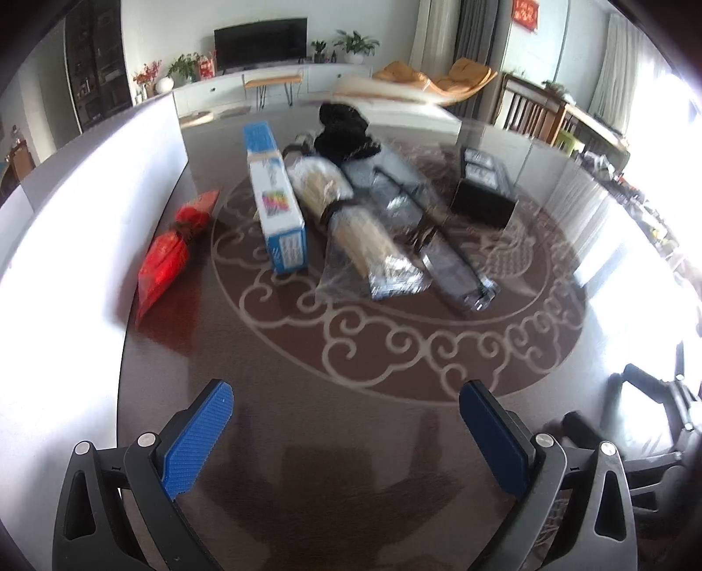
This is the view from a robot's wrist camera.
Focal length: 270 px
> Can you tell how far the spot at <361, 423> is from the camera? A rough figure will do.
117 millimetres.
> Which has the larger distance to the camera, the spot at <371, 494> or the spot at <571, 232>?
The spot at <571, 232>.
> How much more remote from the camera is the spot at <151, 293> than the spot at <290, 448>? A rough figure will do.
22 millimetres.
> I'd like the distance from the camera to the spot at <445, 424>. A rough figure will do.
118 millimetres.
> Is the separation between the spot at <441, 195> and the camera under 400 millimetres?
Yes.
> Give me the direct distance from the spot at <371, 494> to the spot at <151, 293>. A rough figure will do.
160 millimetres.
